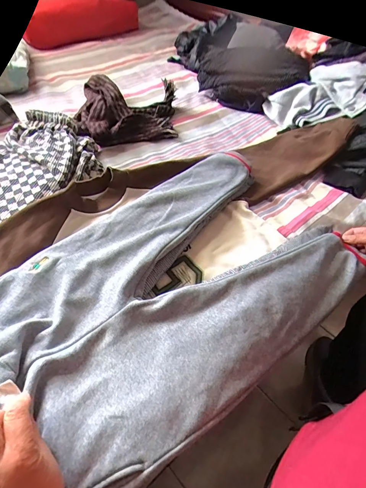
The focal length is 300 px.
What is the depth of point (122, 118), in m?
0.779
